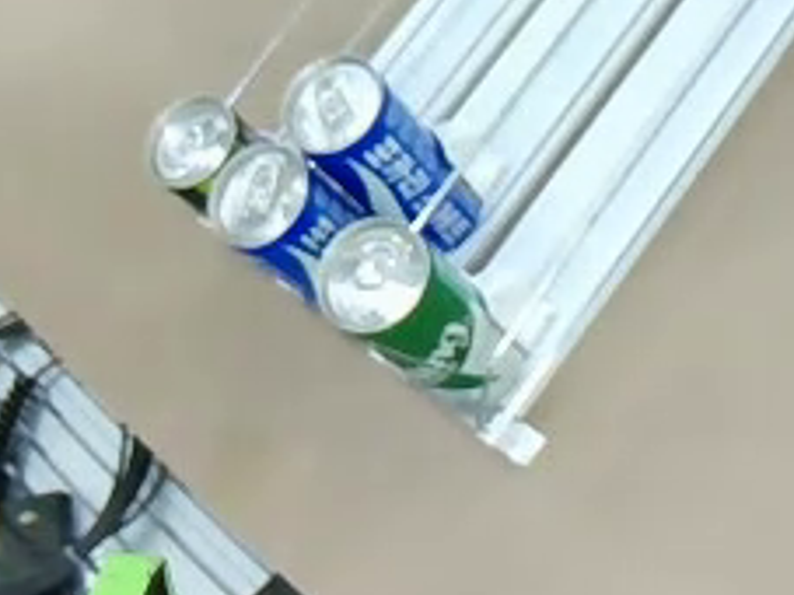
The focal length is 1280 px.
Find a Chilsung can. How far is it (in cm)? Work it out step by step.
Pixel: (351, 124)
Edges: (347, 190), (419, 123)
Apparent size = √((419 - 347)² + (190 - 123)²) = 98 px
Actual size ≈ 4.7 cm
Distance = focal length × actual size / apparent size = 1280 × 4.7 / 98 = 61.4 cm
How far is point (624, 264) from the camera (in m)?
0.65
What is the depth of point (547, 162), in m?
0.69
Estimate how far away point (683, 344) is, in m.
0.63
